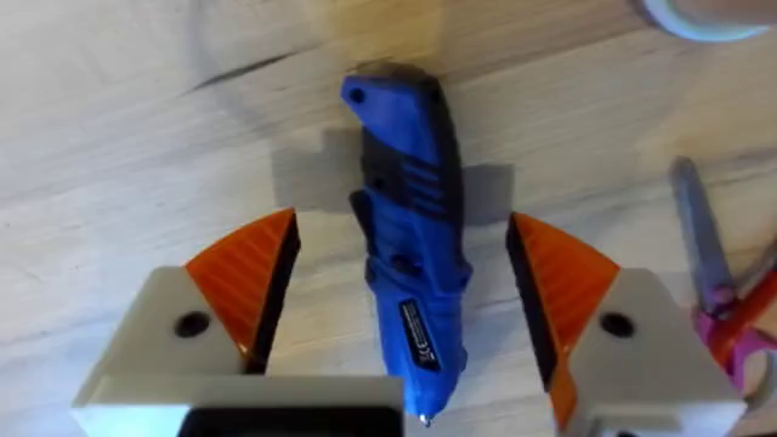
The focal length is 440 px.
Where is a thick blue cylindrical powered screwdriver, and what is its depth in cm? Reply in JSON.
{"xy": [407, 243], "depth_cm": 21.7}
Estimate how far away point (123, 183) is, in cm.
24.5
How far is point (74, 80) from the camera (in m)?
0.221
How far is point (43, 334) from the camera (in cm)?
29.2
